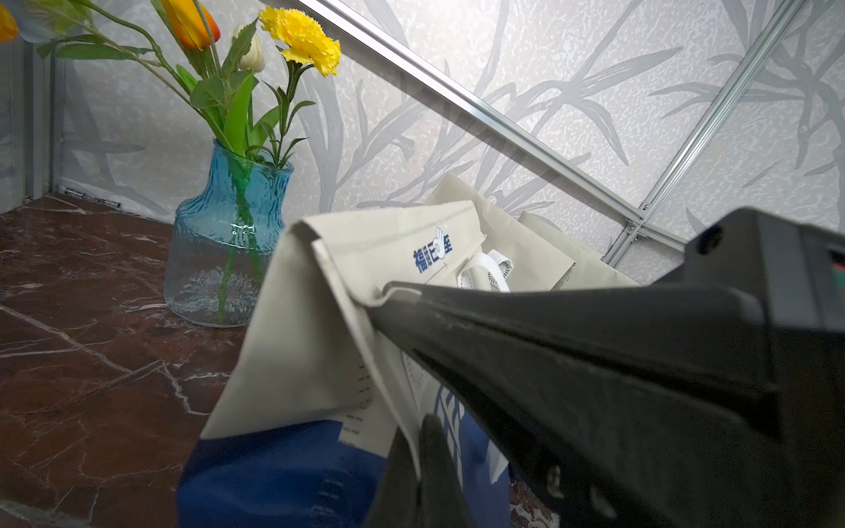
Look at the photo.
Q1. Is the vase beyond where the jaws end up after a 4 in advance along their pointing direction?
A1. Yes.

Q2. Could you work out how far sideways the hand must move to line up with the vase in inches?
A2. Left 8.5 in.

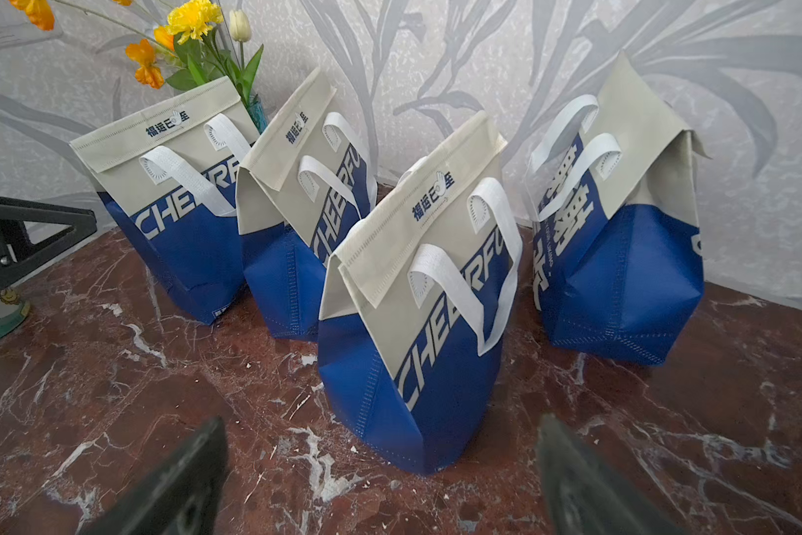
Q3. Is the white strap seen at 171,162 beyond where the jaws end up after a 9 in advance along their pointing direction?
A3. Yes.

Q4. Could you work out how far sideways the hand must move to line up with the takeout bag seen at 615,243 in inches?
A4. Right 8.9 in.

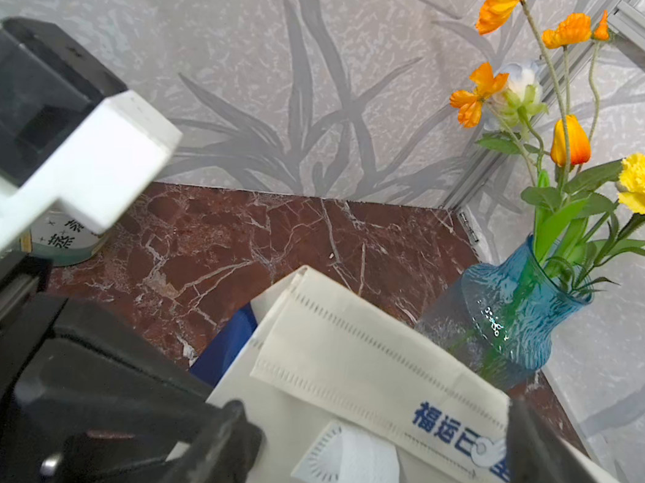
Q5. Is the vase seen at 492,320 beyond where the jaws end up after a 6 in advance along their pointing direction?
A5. Yes.

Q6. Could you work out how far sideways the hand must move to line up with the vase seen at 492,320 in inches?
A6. Right 4.8 in.

